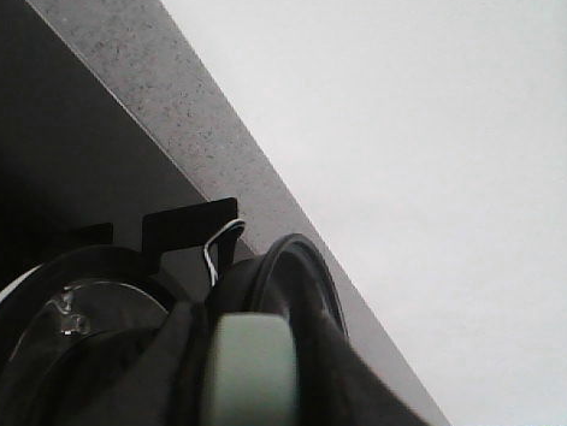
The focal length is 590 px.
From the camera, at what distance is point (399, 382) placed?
0.790m

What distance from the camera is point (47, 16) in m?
0.272

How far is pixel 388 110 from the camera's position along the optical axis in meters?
0.437

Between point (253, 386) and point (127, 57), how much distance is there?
0.273 meters

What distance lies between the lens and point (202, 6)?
372 mm

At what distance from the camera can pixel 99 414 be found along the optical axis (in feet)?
0.243

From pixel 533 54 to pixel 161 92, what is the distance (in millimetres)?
236

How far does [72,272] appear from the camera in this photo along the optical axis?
23.6cm

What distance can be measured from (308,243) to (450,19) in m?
0.198

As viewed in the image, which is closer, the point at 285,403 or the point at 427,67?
the point at 285,403

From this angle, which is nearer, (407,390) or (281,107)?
(281,107)

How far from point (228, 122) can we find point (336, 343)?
352mm

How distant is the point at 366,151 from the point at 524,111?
11.6cm

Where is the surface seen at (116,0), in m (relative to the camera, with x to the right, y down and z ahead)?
(-0.093, -0.118, 0.327)

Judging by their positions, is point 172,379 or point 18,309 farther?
point 18,309

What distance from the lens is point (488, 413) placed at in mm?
1049

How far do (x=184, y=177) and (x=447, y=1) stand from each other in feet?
0.616

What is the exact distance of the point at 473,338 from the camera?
78.4 centimetres

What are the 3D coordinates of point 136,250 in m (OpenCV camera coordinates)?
(-0.069, 0.018, 0.275)

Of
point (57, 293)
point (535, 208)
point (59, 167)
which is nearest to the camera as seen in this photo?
point (57, 293)

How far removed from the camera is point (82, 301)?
9.55 inches

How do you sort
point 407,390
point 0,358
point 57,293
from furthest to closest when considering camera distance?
point 407,390 > point 57,293 > point 0,358

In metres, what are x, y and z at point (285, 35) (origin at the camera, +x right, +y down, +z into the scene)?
(0.001, -0.115, 0.385)
